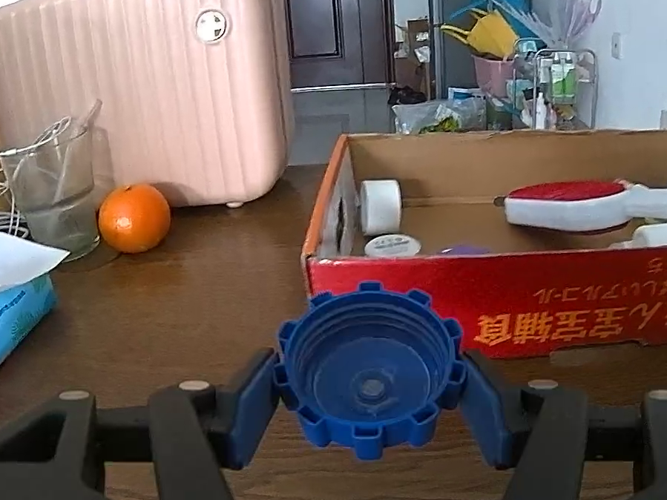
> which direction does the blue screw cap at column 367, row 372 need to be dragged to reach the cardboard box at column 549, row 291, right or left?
right
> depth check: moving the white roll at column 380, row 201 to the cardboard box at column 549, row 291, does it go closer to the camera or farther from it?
closer
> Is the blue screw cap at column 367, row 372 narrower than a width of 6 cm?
yes
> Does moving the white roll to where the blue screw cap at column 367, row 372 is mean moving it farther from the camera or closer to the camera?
closer
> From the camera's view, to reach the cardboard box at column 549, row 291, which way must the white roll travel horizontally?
right
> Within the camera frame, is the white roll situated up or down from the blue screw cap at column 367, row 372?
up
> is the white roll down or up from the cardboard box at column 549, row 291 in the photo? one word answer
up
